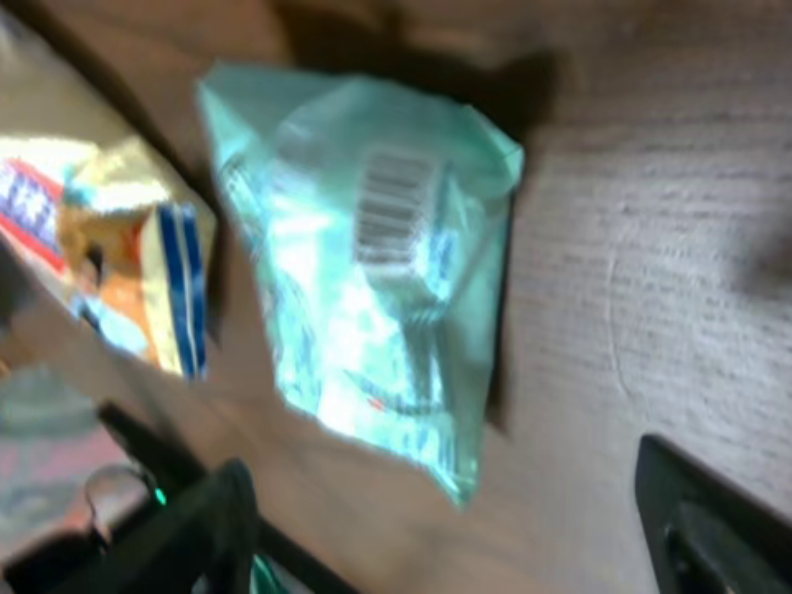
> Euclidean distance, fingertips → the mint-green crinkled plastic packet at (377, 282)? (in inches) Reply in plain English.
roughly 1.7 in
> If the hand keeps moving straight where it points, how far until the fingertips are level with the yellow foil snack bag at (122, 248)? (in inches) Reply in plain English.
4.8 in ahead.
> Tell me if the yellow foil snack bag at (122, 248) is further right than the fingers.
No.
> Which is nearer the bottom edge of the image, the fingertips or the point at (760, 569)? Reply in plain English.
The point at (760, 569) is nearer the bottom of the image than the fingertips.
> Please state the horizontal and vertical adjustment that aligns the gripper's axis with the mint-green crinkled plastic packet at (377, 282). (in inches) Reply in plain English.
The gripper should go 0.4 in left and 1.0 in up.
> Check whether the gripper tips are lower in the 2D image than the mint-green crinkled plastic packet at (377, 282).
Yes.
